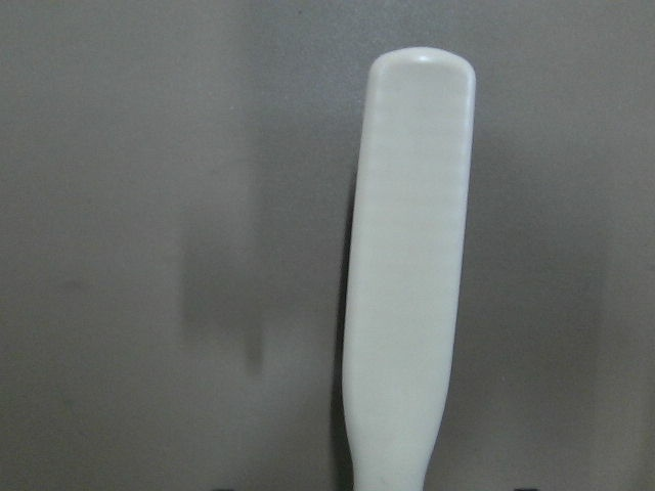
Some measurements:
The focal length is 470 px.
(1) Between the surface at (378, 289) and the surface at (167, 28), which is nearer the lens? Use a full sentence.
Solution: Comparing the surface at (167, 28) and the surface at (378, 289), the smaller distance from the camera belongs to the surface at (378, 289).
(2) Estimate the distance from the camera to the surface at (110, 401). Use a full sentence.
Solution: The camera depth at the surface at (110, 401) is 22.9 centimetres.
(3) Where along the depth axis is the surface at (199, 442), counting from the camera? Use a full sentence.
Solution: From the look of it, the surface at (199, 442) is 22.7 centimetres from the camera.
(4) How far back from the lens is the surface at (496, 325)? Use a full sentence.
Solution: The surface at (496, 325) lies at roughly 22.2 centimetres from the camera.
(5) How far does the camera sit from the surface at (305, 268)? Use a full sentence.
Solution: In camera coordinates, the surface at (305, 268) has a depth of 22.6 centimetres.
